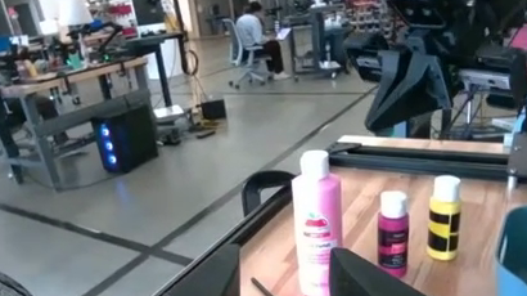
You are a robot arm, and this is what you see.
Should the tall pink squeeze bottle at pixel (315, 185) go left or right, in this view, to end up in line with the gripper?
left
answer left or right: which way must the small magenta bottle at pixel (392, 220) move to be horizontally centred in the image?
left
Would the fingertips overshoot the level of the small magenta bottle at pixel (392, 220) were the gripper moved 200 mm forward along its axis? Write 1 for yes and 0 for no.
0
